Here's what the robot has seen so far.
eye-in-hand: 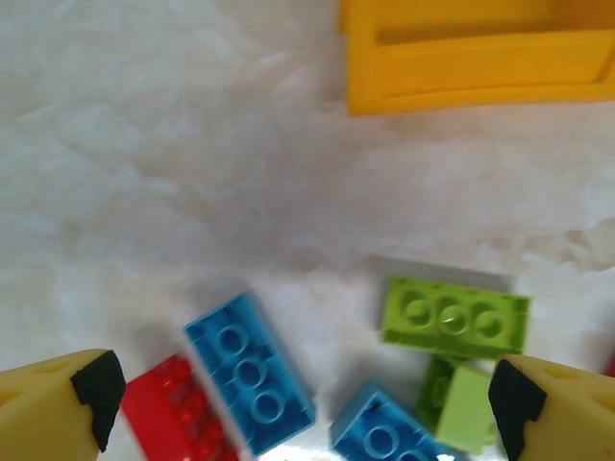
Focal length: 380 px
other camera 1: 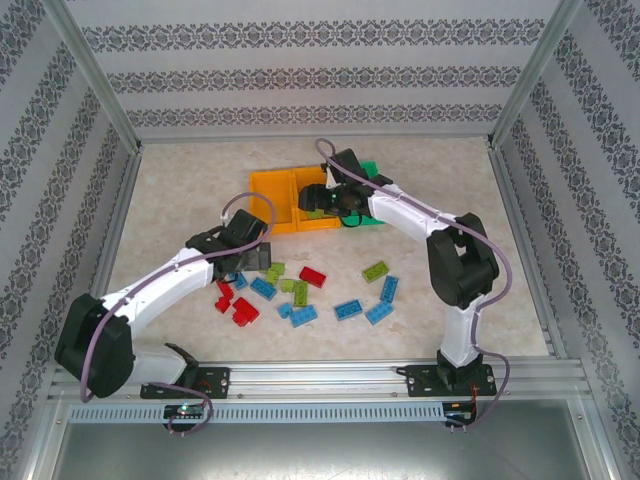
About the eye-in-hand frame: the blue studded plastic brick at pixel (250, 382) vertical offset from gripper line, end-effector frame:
down: 0.058 m
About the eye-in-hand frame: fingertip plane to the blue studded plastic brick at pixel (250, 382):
0.049 m
